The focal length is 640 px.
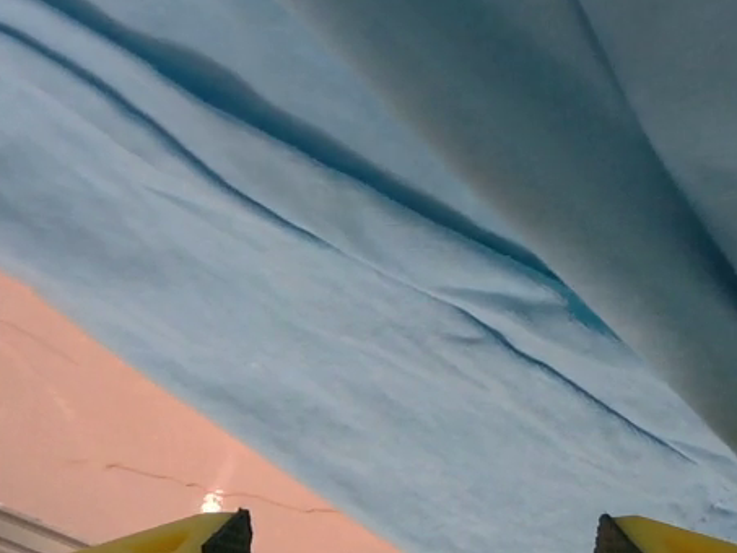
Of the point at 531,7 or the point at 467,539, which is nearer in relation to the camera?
the point at 531,7

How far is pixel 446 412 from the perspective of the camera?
0.143 m

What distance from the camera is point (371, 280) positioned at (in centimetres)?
13.0

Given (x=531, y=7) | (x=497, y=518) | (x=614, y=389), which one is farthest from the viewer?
(x=497, y=518)

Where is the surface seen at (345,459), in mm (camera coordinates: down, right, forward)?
(49, -6, 168)

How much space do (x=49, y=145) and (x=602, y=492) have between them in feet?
0.472

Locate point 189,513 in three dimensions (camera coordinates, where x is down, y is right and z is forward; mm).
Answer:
(82, -62, 222)

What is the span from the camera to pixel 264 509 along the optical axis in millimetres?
201

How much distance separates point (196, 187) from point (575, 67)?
79 millimetres

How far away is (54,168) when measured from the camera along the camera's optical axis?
14.8 cm

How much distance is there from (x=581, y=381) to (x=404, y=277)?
0.134ft

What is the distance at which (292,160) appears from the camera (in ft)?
0.397

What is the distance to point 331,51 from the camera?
0.349ft

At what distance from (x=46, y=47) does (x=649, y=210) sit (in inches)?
4.54

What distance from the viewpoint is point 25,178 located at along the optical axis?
0.154 metres

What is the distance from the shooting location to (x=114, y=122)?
13.4 centimetres

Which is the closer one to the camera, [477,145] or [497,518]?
[477,145]

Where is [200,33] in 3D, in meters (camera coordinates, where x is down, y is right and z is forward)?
(-0.042, -0.028, 0.114)

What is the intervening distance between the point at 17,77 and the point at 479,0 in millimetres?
98

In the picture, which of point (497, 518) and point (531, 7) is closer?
point (531, 7)

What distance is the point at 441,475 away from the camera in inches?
6.16

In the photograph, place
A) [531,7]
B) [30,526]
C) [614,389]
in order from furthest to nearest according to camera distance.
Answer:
[30,526] → [614,389] → [531,7]
